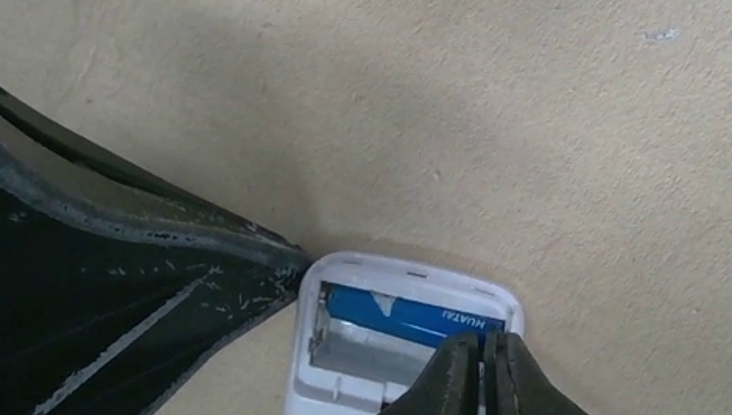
* **the spot at pixel 475,181 range from camera:** 16 cm
* **the spot at pixel 407,111 range from camera:** 16 cm
* **the spot at pixel 658,52 range from camera:** 14 cm
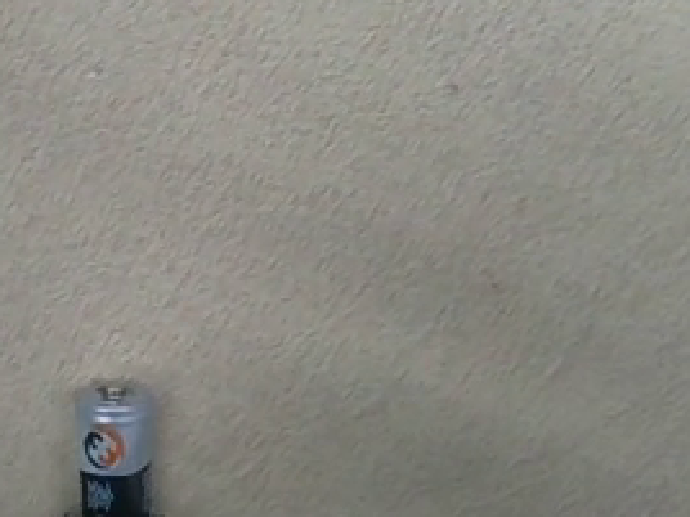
* **the spot at pixel 382,459 range from camera:** 15 cm
* **the spot at pixel 402,415 range from camera:** 15 cm
* **the spot at pixel 384,14 range from camera:** 14 cm
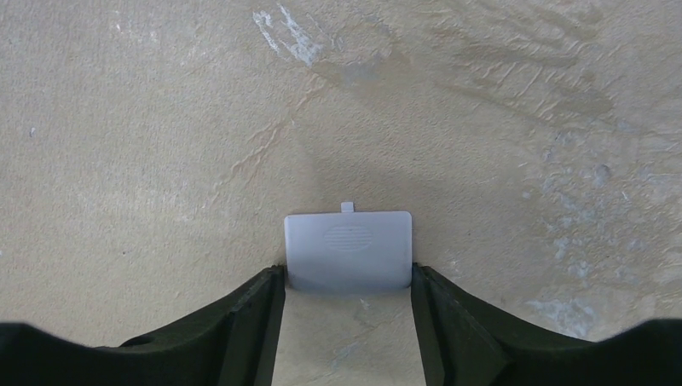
* **the spot at pixel 321,115 range from camera:** 13 cm
* **the spot at pixel 262,231 range from camera:** 15 cm
* **the spot at pixel 482,95 range from camera:** 13 cm
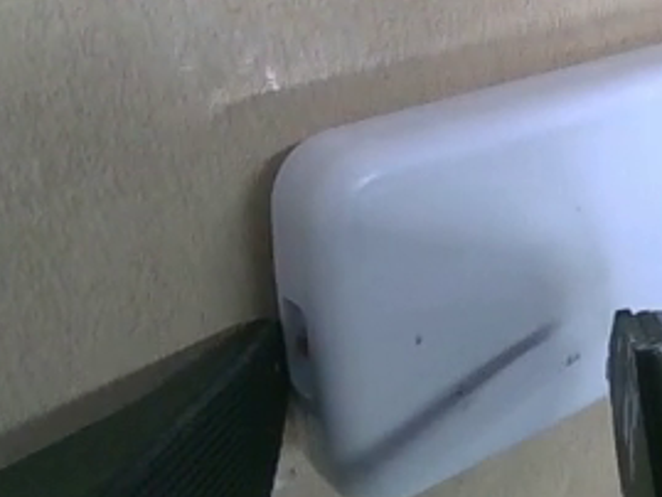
* **the spot at pixel 643,215 range from camera:** 16 cm
* **the spot at pixel 572,301 range from camera:** 16 cm
* **the spot at pixel 591,30 range from camera:** 17 cm
